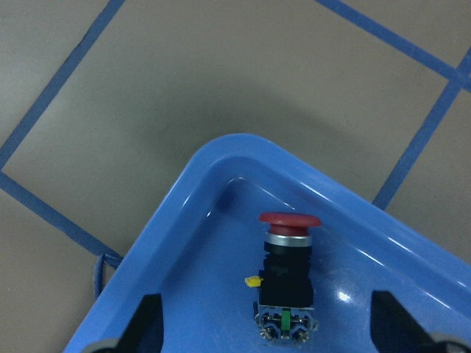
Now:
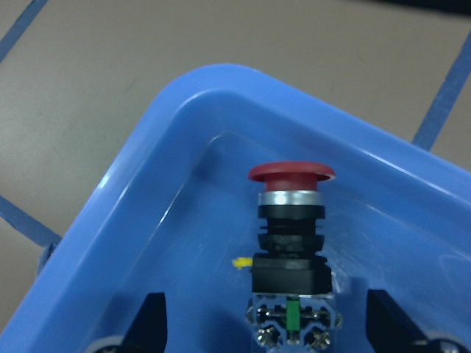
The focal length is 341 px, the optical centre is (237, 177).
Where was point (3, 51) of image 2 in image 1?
[55, 88]
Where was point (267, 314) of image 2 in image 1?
[268, 318]
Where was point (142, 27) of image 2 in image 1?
[175, 79]
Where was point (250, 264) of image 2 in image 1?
[258, 285]
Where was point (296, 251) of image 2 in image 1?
[291, 278]
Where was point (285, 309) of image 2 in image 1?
[281, 316]
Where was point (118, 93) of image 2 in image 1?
[155, 134]
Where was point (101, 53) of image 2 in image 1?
[140, 99]
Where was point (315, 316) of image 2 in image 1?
[300, 321]
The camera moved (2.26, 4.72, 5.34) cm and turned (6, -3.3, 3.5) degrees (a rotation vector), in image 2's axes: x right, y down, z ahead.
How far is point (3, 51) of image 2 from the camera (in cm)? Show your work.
In image 1: (55, 88)
Lens distortion: small
Without the rotation = (55, 88) rotated by (-6, 3.3, -3.5) degrees = (79, 137)
Shift in y = 137 − 51 = 86 px
Pixels from centre = 137 − 177 = -40 px
Depth = (focal length × move down − pixels from centre × move ahead) / shift = (341 × 4.72 − (-40) × 5.34) / 86 = (1609.52 − (-213.6)) / 86 = 1823.12 / 86 = 21.2 cm
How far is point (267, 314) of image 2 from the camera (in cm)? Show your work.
In image 1: (268, 318)
Lens distortion: small
Without the rotation = (268, 318) rotated by (-6, 3.3, -3.5) degrees = (300, 360)
Shift in y = 360 − 314 = 46 px
Pixels from centre = 360 − 177 = 183 px
Depth = (focal length × move down − pixels from centre × move ahead) / shift = (341 × 4.72 − 183 × 5.34) / 46 = (1609.52 − 977.22) / 46 = 632.3 / 46 = 13.7 cm
